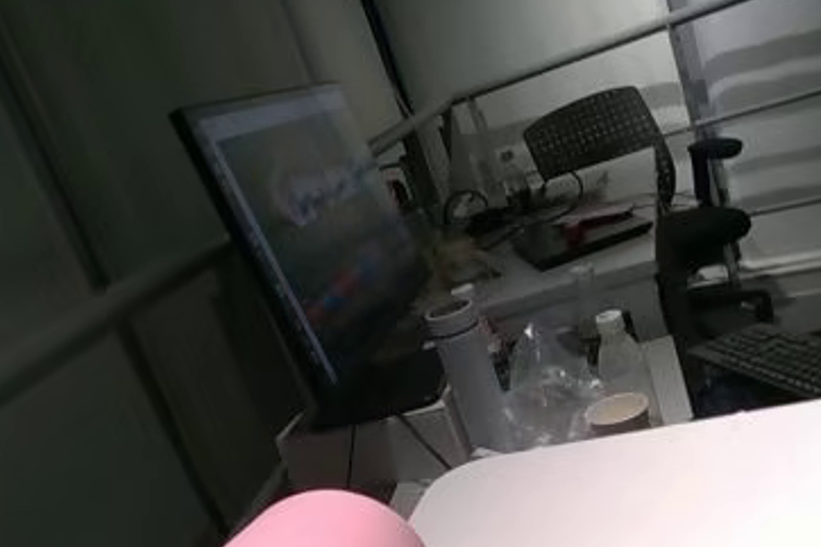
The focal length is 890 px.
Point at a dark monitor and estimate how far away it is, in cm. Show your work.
Location: (289, 169)
Edges: (252, 98), (380, 346)
Span in the image = √((380 - 252)² + (346 - 98)²) = 279 px
True span ≈ 36.9 cm
Distance = focal length · true span / span in the image = 890 · 36.9 / 279 = 117.7 cm
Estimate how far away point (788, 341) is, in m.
1.247
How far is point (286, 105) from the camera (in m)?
1.286
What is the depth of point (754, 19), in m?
2.764
